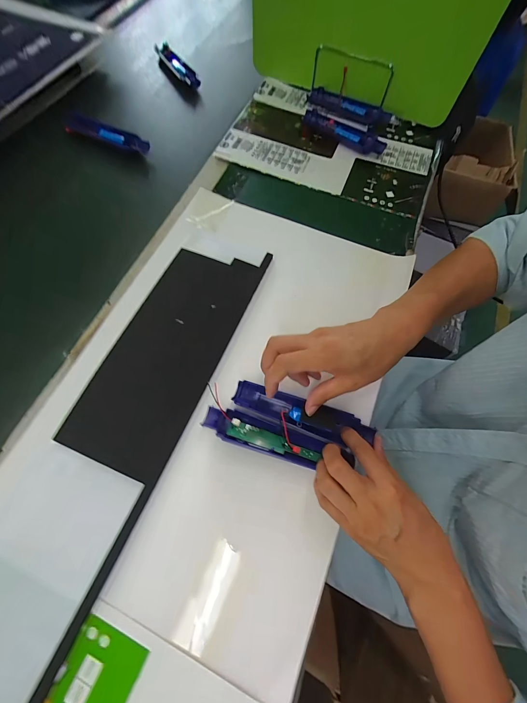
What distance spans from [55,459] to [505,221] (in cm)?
59.1

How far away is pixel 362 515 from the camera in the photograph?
261mm

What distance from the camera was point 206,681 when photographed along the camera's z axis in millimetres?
252

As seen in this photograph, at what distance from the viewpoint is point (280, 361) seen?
0.283 meters

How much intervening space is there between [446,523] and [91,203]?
0.852 m

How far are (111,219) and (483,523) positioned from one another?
830 mm

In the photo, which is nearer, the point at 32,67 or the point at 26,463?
the point at 26,463

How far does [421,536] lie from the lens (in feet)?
0.814

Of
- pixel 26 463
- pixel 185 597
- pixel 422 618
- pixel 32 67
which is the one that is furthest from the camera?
pixel 32 67

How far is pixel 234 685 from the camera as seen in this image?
0.253 metres

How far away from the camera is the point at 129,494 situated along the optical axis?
1.008 ft

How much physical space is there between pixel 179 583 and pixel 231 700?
0.099 meters

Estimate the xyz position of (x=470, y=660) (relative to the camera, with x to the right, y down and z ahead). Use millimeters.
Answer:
(162, 241, 223)

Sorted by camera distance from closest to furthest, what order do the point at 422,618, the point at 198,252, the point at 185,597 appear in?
the point at 422,618 → the point at 185,597 → the point at 198,252

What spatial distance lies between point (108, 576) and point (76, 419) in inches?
6.53

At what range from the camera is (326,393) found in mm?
302

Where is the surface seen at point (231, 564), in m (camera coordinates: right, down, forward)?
(-0.033, 0.217, 0.291)

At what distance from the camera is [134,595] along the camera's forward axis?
27.9cm

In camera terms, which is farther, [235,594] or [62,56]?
[62,56]

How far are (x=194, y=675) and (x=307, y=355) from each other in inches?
11.94

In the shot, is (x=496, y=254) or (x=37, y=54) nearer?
(x=496, y=254)

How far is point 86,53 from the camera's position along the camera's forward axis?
1.942ft

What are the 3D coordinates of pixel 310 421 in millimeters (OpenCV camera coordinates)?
(55, 82, 332)
